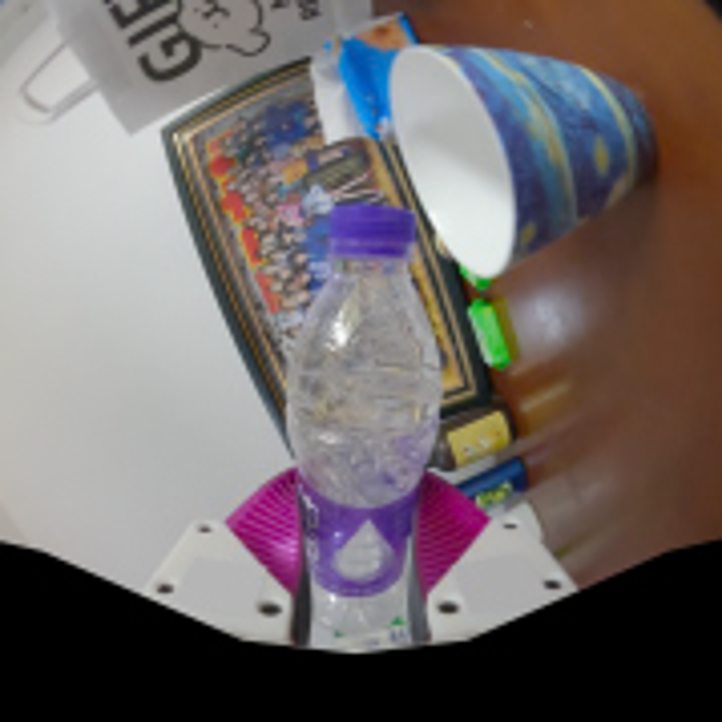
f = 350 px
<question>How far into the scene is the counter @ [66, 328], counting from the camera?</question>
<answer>~56.4cm</answer>
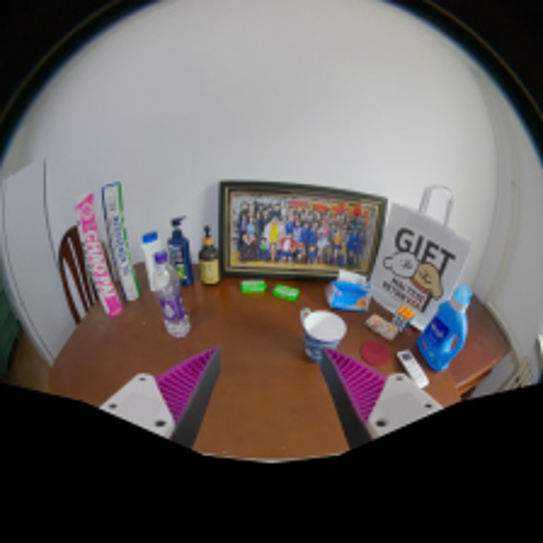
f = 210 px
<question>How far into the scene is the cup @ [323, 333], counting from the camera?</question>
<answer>~42.6cm</answer>
